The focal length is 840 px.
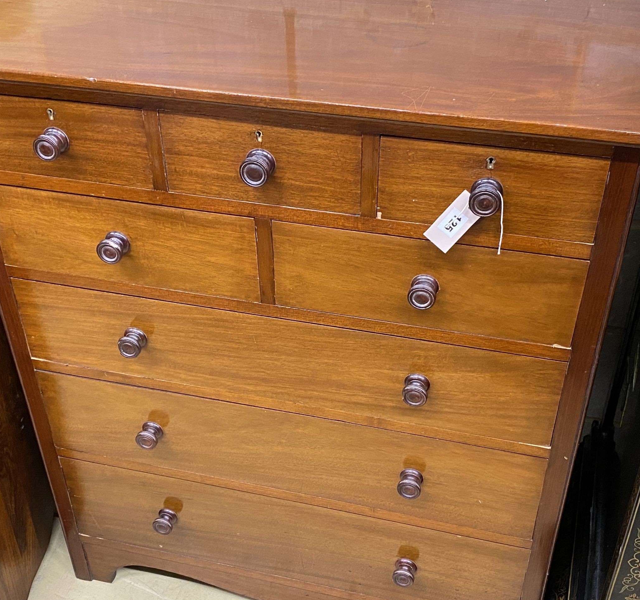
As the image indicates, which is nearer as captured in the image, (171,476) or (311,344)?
(311,344)

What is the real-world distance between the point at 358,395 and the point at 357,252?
246mm

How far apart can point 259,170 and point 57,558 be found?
1.11 m

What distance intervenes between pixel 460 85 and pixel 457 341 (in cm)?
33

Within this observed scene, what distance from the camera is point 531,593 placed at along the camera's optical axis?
135 centimetres

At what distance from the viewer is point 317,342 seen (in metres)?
1.19

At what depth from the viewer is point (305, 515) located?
55.3 inches

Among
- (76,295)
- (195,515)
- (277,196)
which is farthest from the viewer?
(195,515)

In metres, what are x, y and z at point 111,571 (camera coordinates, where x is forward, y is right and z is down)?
(1.65, -0.42, 0.54)

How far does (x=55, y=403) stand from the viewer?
141 centimetres

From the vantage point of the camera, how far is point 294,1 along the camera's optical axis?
1250 mm

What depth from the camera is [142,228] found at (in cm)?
116

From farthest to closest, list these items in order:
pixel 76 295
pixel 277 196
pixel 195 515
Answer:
pixel 195 515 → pixel 76 295 → pixel 277 196

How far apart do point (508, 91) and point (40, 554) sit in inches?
52.3

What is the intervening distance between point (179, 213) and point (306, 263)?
0.18m

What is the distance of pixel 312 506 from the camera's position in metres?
1.39

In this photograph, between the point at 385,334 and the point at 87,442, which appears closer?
the point at 385,334

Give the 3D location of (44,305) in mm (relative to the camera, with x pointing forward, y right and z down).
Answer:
(1289, -421, 9)

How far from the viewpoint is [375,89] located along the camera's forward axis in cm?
98

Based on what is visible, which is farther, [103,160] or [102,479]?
[102,479]

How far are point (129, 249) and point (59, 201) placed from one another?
0.12 metres

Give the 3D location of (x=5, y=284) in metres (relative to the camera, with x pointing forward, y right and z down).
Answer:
(1.28, -0.48, -0.02)

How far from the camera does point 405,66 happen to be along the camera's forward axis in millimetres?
1042
